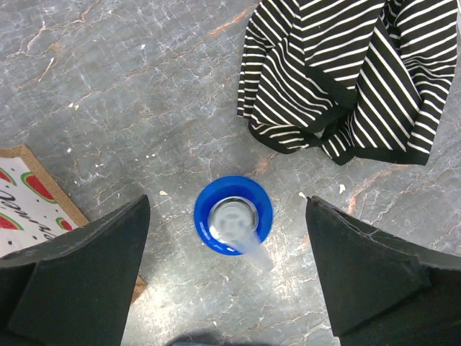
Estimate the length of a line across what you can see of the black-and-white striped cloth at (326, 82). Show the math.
Actual size: about 19.8 cm
Edge pixels: (239, 82), (451, 82)
Size in pixels = 451 - 239 = 212 px
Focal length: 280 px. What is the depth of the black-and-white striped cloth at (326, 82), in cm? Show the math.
Distance = focal length * actual size / size in pixels = 280 * 19.8 / 212 = 26.2 cm
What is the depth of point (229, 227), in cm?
16.9
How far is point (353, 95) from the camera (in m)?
0.249
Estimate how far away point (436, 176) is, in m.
0.326
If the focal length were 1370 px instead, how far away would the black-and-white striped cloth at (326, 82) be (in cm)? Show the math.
Distance = focal length * actual size / size in pixels = 1370 * 19.8 / 212 = 128.0 cm
